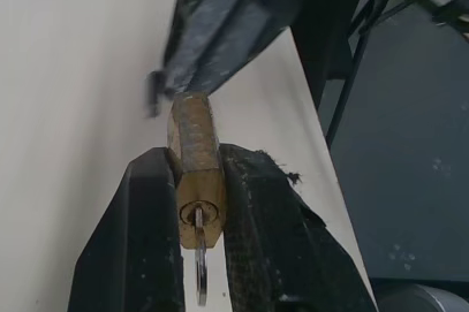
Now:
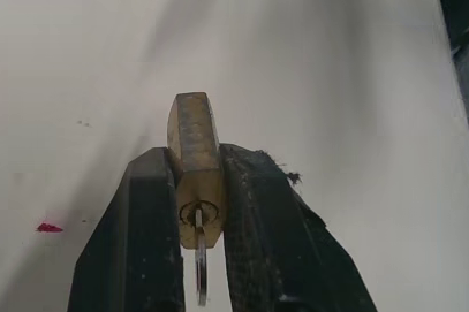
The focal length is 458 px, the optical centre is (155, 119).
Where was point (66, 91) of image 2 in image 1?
[19, 264]
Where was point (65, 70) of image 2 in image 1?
[14, 247]
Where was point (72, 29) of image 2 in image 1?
[11, 210]
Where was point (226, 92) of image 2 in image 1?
hidden
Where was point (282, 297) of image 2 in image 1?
on the gripper
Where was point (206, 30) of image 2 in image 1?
[113, 162]
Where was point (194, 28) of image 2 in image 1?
[103, 164]
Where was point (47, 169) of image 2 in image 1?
out of view
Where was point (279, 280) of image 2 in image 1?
on the gripper
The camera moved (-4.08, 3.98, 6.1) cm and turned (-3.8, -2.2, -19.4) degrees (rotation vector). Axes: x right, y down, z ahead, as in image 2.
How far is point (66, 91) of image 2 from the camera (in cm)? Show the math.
Match in image 1: (19, 264)
Lens distortion: small
With the camera's turn undone = (19, 264) rotated by (3.8, 2.2, 19.4) degrees = (5, 182)
Disparity in y = 182 - 91 = 91 px
Pixels from centre = 182 - 119 = 63 px
Depth = (focal length * move down - pixels from centre * move ahead) / disparity = (458 * 3.98 - 63 * 6.1) / 91 = (1822.84 - 384.3) / 91 = 1438.54 / 91 = 15.8 cm
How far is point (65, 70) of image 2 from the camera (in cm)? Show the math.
Match in image 1: (14, 247)
Lens distortion: small
With the camera's turn undone = (14, 247) rotated by (3.8, 2.2, 19.4) degrees = (6, 165)
Disparity in y = 165 - 70 = 95 px
Pixels from centre = 165 - 119 = 46 px
Depth = (focal length * move down - pixels from centre * move ahead) / disparity = (458 * 3.98 - 46 * 6.1) / 95 = (1822.84 - 280.6) / 95 = 1542.24 / 95 = 16.2 cm
